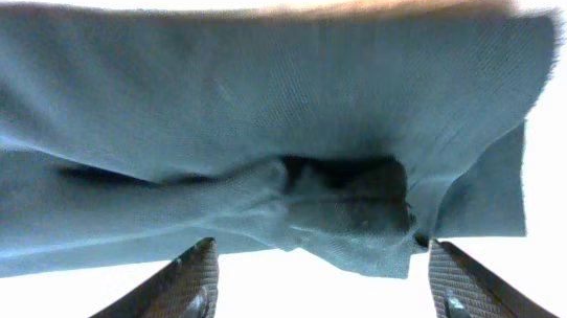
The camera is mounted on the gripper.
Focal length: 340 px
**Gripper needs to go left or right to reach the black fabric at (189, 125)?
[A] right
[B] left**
[B]

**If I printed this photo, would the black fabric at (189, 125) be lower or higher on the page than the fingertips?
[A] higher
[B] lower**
[A]

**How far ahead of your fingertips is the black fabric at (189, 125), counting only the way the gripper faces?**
0.018 metres

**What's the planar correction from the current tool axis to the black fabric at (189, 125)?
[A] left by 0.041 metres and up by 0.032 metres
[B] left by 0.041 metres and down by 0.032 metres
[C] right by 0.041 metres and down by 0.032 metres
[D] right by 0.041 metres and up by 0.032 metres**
[A]

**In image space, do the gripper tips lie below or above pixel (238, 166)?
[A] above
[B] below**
[B]

